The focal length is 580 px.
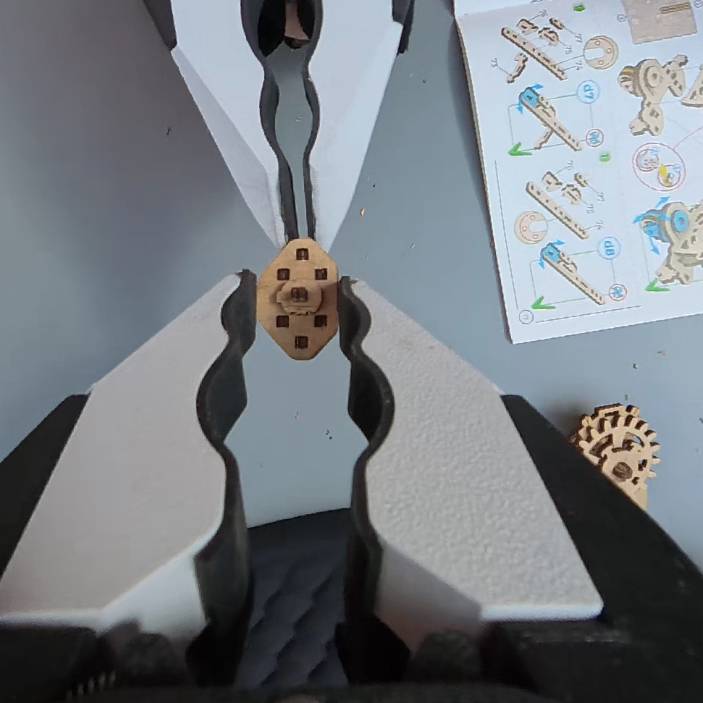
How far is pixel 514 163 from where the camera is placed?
0.876ft

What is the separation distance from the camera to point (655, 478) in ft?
0.90

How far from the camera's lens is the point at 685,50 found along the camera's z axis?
26.5cm

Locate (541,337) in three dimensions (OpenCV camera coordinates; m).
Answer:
(0.084, -0.008, 0.273)

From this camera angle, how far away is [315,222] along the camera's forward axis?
0.16 metres

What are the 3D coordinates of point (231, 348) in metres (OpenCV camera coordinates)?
(-0.022, -0.001, 0.104)

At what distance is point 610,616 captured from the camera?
0.220ft

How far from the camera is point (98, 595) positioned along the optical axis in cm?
6.4

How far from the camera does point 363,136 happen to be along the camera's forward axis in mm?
154

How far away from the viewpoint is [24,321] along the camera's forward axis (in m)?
0.27

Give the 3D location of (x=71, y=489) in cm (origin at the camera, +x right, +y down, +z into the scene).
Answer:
(-3.8, 1.8, 7.6)

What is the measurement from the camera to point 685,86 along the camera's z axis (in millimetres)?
267
